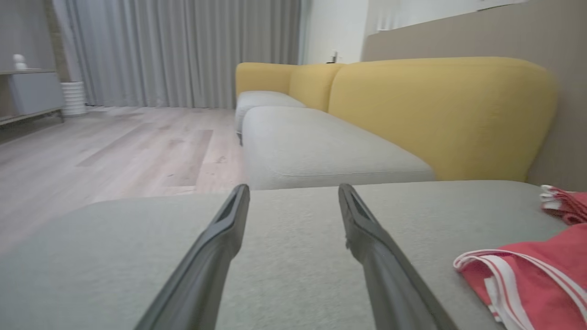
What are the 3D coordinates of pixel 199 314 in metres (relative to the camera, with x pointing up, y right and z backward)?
(-0.035, -0.023, -0.055)

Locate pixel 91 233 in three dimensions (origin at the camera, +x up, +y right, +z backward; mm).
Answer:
(-76, -262, -282)

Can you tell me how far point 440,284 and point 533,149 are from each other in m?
0.779

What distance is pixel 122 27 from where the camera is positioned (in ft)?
9.038

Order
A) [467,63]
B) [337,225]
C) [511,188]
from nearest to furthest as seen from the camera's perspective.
[337,225] → [511,188] → [467,63]

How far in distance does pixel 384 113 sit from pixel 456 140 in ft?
1.260

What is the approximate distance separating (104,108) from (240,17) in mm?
2187

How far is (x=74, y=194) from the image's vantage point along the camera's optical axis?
101.2cm

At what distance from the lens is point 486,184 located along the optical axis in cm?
51.2

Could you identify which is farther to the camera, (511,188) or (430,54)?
(430,54)

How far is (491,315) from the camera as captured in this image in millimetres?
196

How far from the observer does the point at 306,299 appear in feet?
0.672

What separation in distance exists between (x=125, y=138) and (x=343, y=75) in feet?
5.822

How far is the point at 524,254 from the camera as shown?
20.7cm

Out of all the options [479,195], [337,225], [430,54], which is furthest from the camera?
[430,54]

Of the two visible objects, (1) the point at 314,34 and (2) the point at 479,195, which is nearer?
(2) the point at 479,195

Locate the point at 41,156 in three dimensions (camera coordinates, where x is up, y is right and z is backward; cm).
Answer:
(11.7, -162.1, -136.3)

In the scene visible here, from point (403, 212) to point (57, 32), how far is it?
3.457 metres

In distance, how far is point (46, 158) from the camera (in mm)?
1333

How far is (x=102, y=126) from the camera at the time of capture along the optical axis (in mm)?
2087

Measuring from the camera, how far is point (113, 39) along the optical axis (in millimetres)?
2780

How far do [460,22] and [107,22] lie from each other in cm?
375.7
